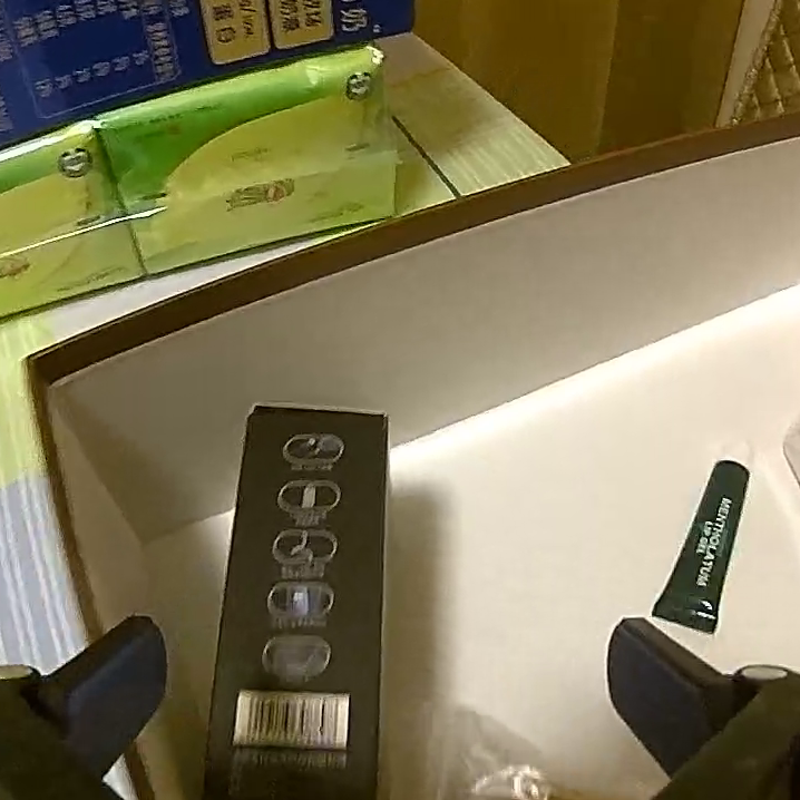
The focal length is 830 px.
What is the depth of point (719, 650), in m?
0.279
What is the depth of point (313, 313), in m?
0.253
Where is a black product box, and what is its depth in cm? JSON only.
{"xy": [295, 682], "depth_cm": 20.2}
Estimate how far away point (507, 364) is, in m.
0.317
